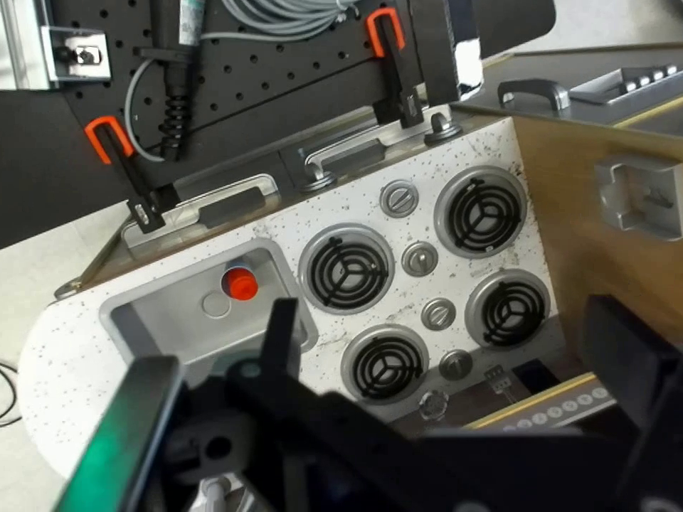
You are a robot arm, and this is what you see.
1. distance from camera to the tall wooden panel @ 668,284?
0.501 m.
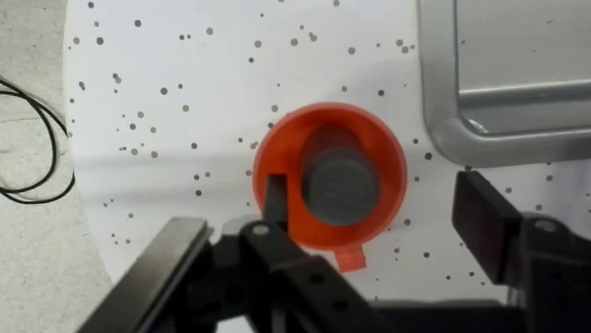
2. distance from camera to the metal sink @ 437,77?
0.201 m.
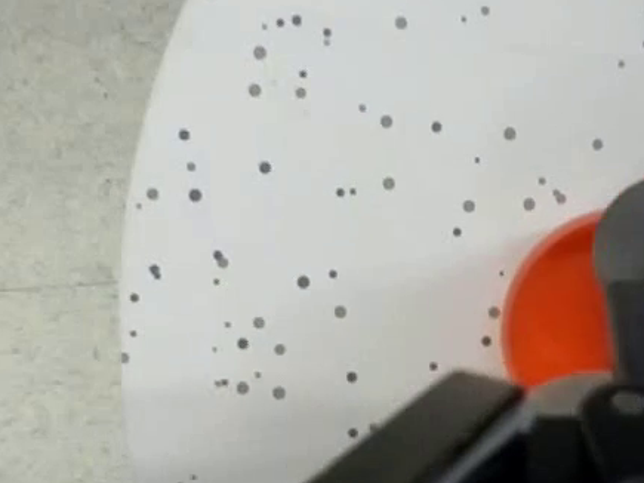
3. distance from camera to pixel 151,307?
0.302 m.
